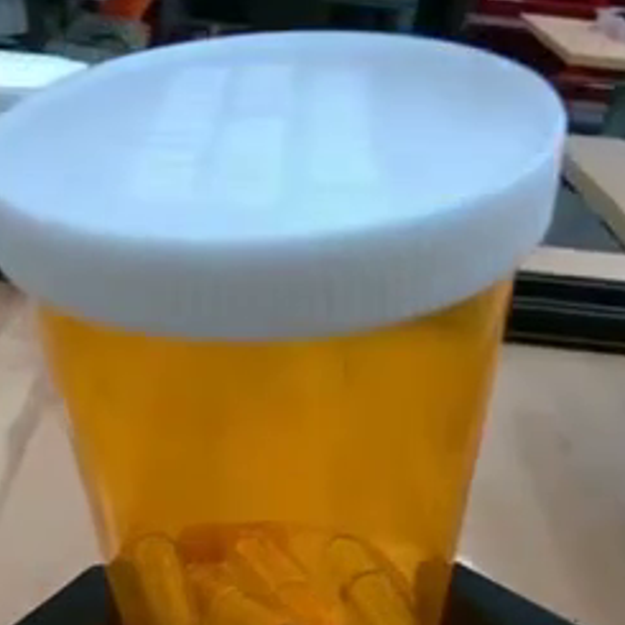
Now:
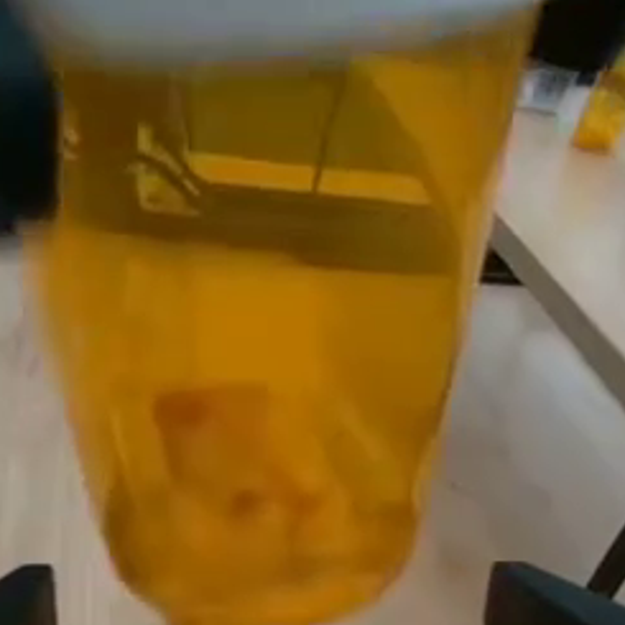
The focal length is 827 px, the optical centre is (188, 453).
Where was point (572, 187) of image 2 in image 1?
out of view
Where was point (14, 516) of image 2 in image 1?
hidden
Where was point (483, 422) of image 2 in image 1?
out of view
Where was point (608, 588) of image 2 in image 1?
out of view
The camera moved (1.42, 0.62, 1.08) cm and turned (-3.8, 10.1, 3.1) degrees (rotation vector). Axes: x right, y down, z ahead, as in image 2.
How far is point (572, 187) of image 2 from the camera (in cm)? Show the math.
Same point in image 1: out of view, so can't triangulate
Depth ≈ 37.8 cm
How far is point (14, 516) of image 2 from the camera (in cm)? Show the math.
Same point in image 1: hidden, so can't triangulate
Depth ≈ 37.1 cm
